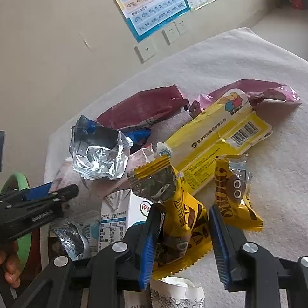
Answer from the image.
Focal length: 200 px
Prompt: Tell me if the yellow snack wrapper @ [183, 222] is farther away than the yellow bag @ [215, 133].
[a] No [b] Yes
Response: a

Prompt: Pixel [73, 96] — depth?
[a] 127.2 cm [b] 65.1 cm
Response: b

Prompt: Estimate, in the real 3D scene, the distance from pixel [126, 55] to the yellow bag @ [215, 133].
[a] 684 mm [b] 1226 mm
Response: a

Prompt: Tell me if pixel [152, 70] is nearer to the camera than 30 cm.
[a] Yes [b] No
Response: b

